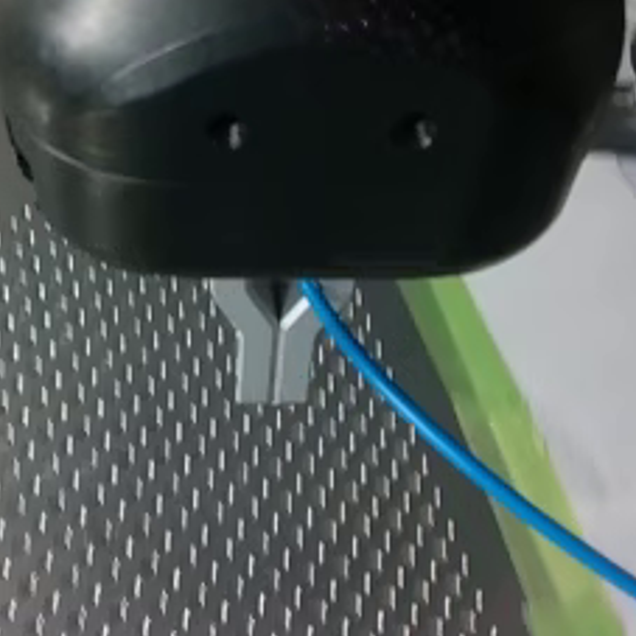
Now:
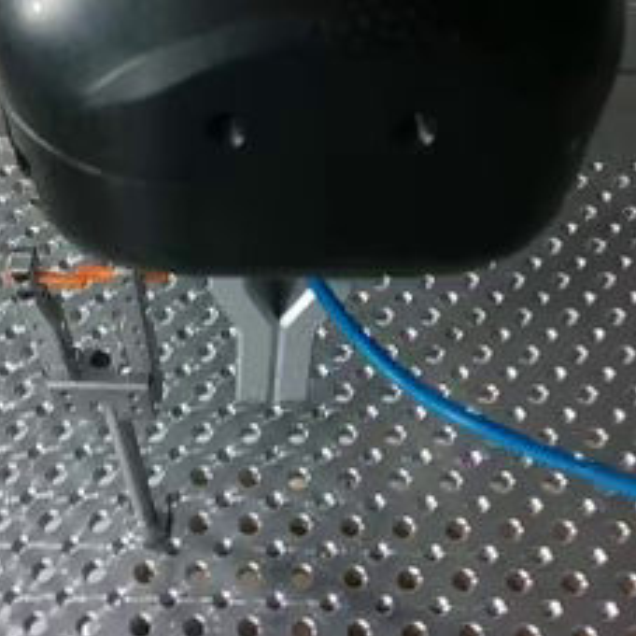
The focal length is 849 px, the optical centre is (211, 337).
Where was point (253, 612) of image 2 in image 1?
out of view
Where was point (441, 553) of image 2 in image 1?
out of view
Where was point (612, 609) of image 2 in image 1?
out of view
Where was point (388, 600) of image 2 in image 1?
out of view
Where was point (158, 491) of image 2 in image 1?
out of view
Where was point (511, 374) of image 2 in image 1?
out of view
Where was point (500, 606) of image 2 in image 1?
out of view
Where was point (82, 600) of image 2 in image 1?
out of view
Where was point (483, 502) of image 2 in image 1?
out of view
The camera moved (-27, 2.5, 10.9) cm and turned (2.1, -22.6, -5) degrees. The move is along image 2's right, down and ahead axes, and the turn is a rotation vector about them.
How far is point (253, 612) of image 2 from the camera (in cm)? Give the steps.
In image 1: out of view, so can't triangulate
Depth by eye ~ 31.8 cm
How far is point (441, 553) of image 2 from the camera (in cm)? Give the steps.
In image 1: out of view, so can't triangulate
Depth by eye ~ 32.8 cm
